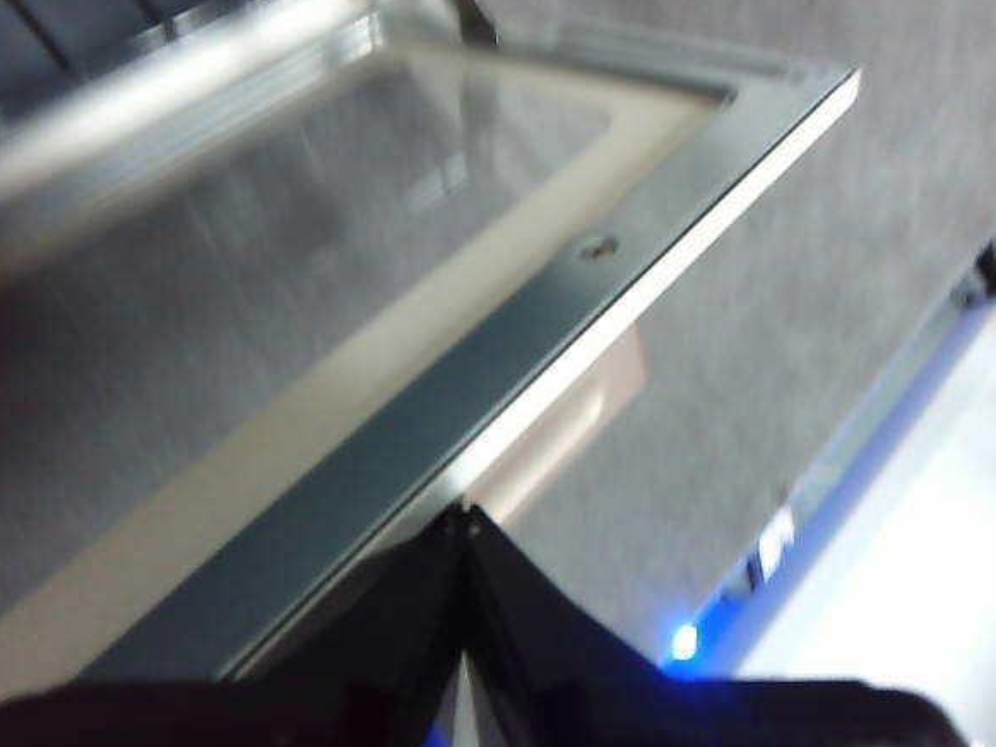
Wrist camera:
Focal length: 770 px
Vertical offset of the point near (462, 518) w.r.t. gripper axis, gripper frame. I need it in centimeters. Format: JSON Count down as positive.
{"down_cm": -0.6}
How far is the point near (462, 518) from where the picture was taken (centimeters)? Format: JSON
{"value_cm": 12.3}
